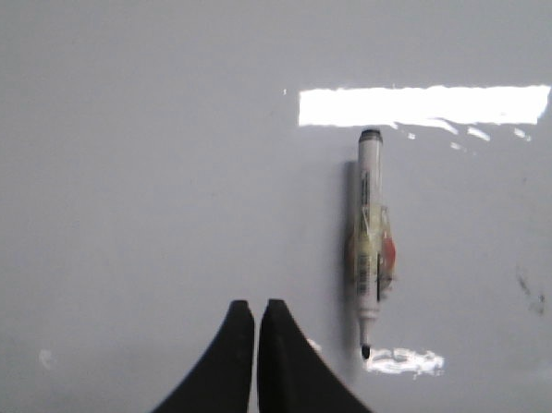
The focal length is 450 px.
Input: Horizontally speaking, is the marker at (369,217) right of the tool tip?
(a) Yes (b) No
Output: (a) Yes
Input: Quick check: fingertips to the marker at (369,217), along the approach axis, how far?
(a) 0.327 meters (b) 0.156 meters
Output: (b) 0.156 meters
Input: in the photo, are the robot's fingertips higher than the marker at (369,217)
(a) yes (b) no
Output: (b) no
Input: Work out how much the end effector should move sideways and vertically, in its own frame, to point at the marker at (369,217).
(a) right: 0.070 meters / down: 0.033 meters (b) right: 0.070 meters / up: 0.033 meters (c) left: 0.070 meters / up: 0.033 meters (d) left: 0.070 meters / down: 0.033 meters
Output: (a) right: 0.070 meters / down: 0.033 meters
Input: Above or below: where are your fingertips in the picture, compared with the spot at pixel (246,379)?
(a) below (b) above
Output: (b) above
